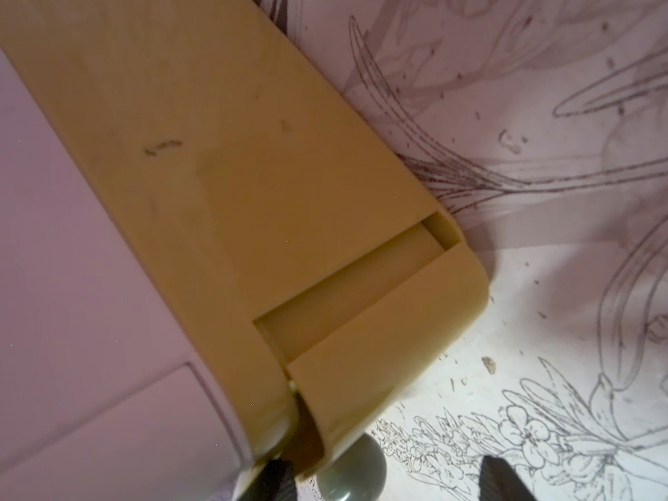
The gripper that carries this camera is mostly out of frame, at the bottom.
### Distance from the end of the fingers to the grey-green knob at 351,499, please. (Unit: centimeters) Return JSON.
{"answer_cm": 6.6}

